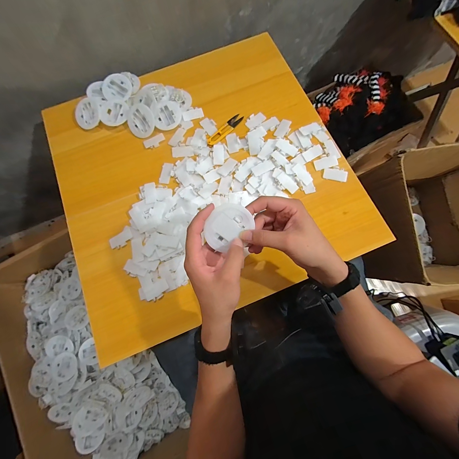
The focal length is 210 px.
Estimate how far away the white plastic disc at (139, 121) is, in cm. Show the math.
Opposite edges: (140, 103), (140, 138)
Actual size: about 7.9 cm
Apparent size = 138 - 103 = 35 px
Distance from the camera = focal length * actual size / apparent size = 210 * 7.9 / 35 = 47.4 cm
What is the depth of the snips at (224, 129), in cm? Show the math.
Opposite edges: (208, 145), (243, 116)
Actual size: about 10.3 cm
Apparent size = sqrt((243 - 208)^2 + (145 - 116)^2) = 45 px
Distance from the camera = focal length * actual size / apparent size = 210 * 10.3 / 45 = 48.1 cm
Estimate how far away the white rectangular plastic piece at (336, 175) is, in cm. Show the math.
Opposite edges: (323, 172), (347, 176)
Actual size: about 5.2 cm
Apparent size = sqrt((347 - 323)^2 + (176 - 172)^2) = 24 px
Distance from the camera = focal length * actual size / apparent size = 210 * 5.2 / 24 = 45.5 cm
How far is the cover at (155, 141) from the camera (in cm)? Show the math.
Opposite edges: (144, 146), (164, 136)
Actual size: about 5.1 cm
Apparent size = sqrt((164 - 144)^2 + (146 - 136)^2) = 22 px
Distance from the camera = focal length * actual size / apparent size = 210 * 5.1 / 22 = 48.7 cm
